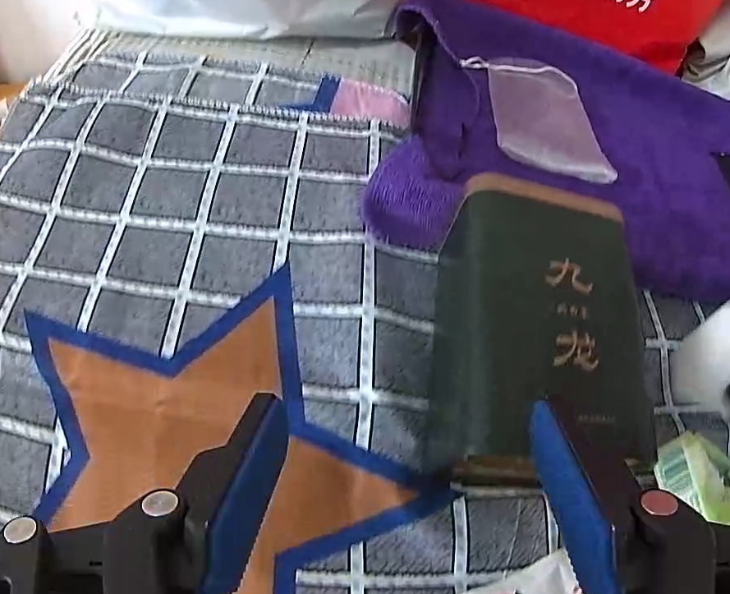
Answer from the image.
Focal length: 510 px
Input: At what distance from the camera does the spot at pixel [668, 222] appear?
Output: Along the camera's viewing axis, the spot at pixel [668, 222] is 11.6 in out.
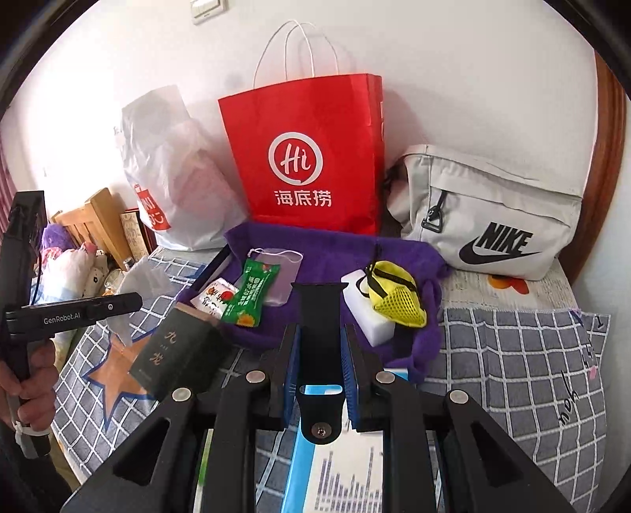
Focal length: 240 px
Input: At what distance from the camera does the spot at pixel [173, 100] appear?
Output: Along the camera's viewing axis, the spot at pixel [173, 100] is 10.3 in out.
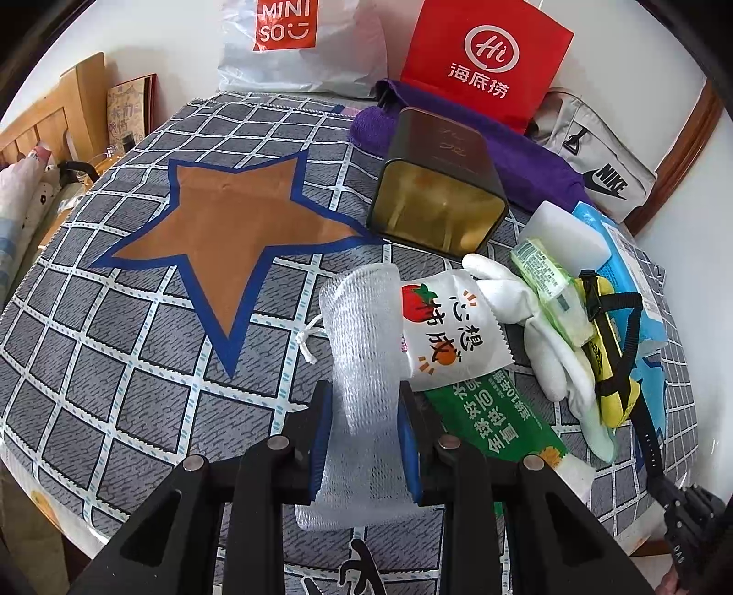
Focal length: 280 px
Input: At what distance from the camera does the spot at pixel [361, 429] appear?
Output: Along the camera's viewing axis, the spot at pixel [361, 429] is 4.1 in out.
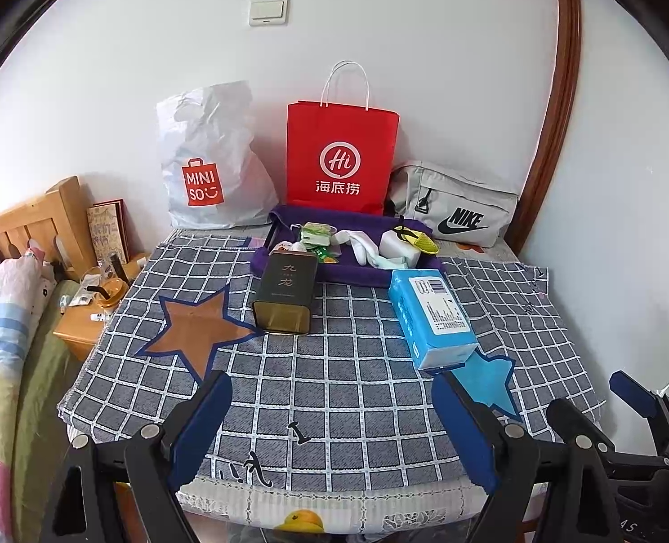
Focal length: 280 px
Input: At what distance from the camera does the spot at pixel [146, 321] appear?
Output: Along the camera's viewing axis, the spot at pixel [146, 321] is 14.2 in out.
